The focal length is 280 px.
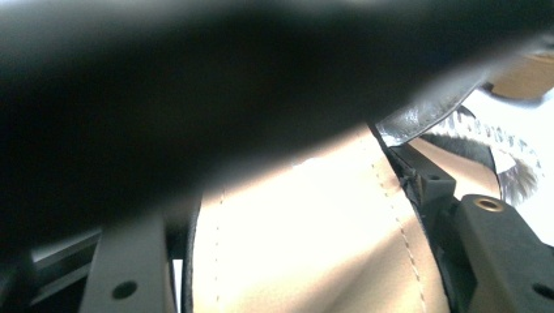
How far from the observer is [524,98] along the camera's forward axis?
267 millimetres

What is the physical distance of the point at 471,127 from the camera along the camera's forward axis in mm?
189

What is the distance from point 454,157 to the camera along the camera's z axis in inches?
8.47

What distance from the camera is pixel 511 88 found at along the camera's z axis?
26.2 cm

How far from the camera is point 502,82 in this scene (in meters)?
0.263

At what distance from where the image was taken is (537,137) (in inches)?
10.01

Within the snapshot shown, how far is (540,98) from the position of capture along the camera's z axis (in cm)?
28.6

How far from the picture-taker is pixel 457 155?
8.49 inches

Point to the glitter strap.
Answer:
(507, 148)
